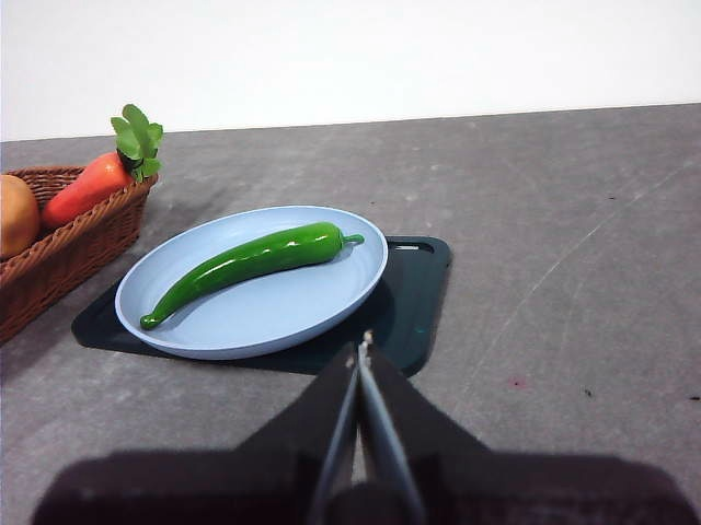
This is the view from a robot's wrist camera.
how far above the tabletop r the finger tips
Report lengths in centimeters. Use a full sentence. The fingertips are 12.7cm off the tabletop.
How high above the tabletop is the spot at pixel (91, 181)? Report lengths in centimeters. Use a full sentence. Measured up from the tabletop, the spot at pixel (91, 181) is at 7.0cm.
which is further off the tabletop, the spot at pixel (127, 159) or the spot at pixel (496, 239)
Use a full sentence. The one that's higher is the spot at pixel (127, 159).
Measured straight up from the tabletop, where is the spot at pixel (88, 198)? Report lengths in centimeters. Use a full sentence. The spot at pixel (88, 198) is 5.5cm above the tabletop.
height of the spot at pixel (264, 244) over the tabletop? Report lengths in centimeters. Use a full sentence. Measured up from the tabletop, the spot at pixel (264, 244) is at 3.4cm.
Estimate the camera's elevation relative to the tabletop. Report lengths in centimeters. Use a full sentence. The lens's height over the tabletop is 21.6cm.
